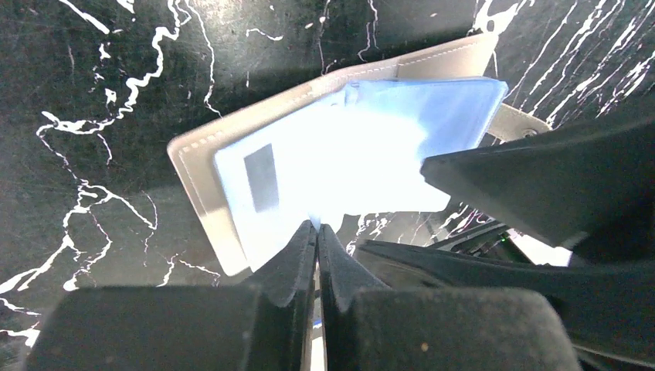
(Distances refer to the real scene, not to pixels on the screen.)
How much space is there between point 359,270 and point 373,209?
118 millimetres

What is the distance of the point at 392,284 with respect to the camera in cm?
13.2

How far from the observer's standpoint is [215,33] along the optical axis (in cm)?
10.4

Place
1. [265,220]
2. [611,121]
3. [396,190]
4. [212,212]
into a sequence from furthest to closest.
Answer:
[396,190]
[265,220]
[212,212]
[611,121]

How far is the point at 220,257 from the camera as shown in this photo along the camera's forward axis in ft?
0.620

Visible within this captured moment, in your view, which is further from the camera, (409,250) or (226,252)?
(226,252)

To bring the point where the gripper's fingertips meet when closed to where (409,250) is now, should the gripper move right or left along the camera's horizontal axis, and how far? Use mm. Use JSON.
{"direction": "right", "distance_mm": 35}

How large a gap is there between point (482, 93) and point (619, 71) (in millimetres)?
232

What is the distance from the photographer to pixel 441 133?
168mm

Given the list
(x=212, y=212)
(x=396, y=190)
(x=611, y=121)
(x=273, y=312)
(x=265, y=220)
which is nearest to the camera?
(x=273, y=312)

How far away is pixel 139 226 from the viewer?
0.147m

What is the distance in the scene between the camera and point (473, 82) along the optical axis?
0.490 feet

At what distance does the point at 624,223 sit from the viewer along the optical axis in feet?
0.412

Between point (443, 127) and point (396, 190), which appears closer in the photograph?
point (443, 127)

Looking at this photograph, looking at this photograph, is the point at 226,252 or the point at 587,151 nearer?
the point at 587,151

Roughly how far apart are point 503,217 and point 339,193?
0.083m

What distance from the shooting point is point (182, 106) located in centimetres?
11.7

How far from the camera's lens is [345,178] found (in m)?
0.176

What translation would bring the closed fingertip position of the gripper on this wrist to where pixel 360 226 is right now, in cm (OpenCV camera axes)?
(3.2, 1.1, 10.8)

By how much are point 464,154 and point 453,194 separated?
23mm

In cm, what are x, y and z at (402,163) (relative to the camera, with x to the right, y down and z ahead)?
(4.4, -1.4, 17.9)

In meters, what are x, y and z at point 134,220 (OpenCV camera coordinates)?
(-0.081, 0.014, 0.144)

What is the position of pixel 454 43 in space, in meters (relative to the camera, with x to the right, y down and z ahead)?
(0.061, -0.067, 0.152)

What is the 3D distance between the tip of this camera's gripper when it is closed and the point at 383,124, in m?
0.057

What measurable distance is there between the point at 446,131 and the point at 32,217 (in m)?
0.178

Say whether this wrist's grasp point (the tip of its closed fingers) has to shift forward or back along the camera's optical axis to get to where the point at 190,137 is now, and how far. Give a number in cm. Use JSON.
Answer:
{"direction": "back", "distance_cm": 2.7}

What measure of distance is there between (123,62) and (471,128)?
15.1cm
